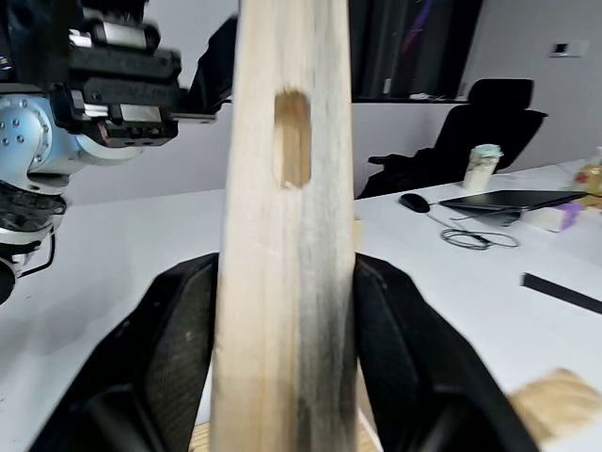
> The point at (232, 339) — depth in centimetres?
7.6
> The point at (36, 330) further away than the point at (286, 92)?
Yes.
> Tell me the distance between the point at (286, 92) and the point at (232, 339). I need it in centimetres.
7.6
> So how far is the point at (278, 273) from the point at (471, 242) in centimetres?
74.4
